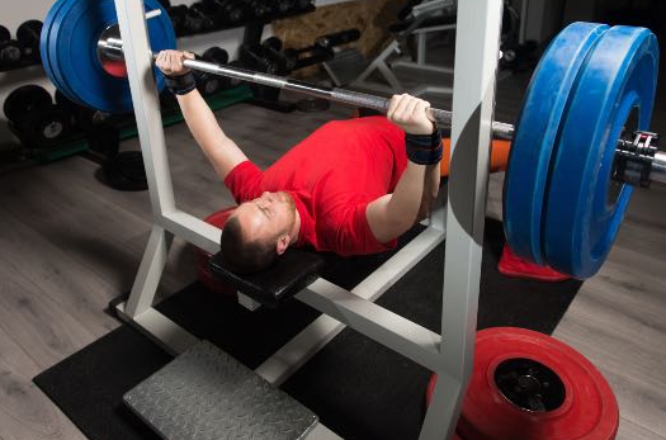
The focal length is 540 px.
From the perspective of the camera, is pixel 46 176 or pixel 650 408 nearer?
pixel 650 408

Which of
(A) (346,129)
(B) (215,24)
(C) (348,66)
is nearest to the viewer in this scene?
(A) (346,129)

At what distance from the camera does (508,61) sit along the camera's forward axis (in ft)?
12.9

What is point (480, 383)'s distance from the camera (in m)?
1.19

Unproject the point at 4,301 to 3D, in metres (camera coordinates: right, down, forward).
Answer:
(-1.06, 0.26, 1.73)

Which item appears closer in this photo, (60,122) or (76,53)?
(76,53)

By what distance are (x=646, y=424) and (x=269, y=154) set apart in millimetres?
1974

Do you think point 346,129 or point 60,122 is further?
point 60,122

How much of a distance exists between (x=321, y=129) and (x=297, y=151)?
142mm

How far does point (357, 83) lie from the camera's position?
3867 mm

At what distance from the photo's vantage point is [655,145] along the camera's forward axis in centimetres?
76

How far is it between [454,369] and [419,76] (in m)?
3.41

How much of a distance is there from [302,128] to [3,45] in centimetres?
150

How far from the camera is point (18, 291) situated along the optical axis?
177cm

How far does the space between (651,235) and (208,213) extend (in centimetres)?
168

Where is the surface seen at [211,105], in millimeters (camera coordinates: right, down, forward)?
(-751, -704, 3300)

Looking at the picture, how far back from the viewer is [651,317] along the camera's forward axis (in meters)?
1.58

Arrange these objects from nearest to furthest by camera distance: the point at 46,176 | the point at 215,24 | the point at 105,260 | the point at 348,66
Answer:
the point at 105,260, the point at 46,176, the point at 215,24, the point at 348,66

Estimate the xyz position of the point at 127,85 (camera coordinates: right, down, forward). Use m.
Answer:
(-0.63, -0.41, 1.64)

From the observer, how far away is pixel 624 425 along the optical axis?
1.26 m

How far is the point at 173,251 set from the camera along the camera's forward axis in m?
1.97

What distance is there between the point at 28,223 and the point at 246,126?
131 centimetres

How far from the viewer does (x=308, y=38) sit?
4.05m
